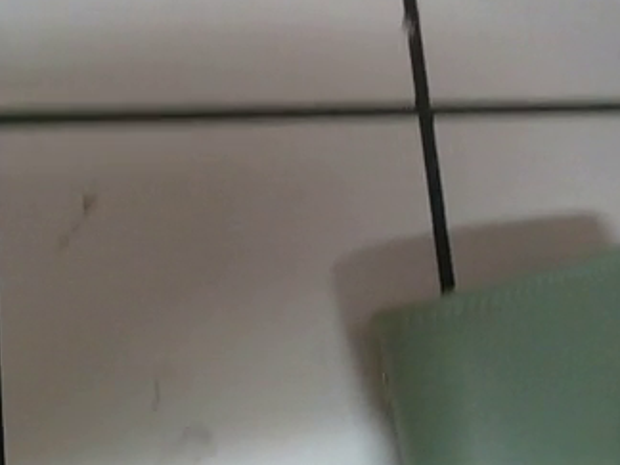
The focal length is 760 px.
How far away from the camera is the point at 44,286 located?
149 millimetres

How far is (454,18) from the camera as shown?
0.188 meters

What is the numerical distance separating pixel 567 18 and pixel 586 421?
0.344ft

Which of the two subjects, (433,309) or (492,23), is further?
(492,23)

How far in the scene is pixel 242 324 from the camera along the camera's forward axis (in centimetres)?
16.1

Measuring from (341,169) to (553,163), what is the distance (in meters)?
0.059

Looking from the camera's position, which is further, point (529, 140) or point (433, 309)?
point (529, 140)

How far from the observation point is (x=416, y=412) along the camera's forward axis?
158 millimetres

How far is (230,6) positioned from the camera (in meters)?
0.169

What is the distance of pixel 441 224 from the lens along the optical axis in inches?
7.08

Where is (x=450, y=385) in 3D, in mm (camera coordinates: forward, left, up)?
(158, -29, -31)

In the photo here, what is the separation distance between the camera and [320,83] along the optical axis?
174 millimetres

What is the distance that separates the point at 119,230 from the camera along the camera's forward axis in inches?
6.12

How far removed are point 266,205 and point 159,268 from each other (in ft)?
0.089

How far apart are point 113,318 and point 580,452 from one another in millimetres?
103

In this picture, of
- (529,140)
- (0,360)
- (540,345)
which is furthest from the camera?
(529,140)

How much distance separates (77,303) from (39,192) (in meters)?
0.023

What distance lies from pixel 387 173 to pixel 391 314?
0.112 ft

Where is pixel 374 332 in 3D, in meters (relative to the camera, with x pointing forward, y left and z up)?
(0.171, -0.014, -0.022)

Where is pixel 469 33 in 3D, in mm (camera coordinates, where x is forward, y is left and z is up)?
(189, -41, 51)

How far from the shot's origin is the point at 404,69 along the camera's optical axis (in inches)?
7.16

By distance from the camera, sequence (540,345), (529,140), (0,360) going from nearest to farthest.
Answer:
(0,360) < (540,345) < (529,140)
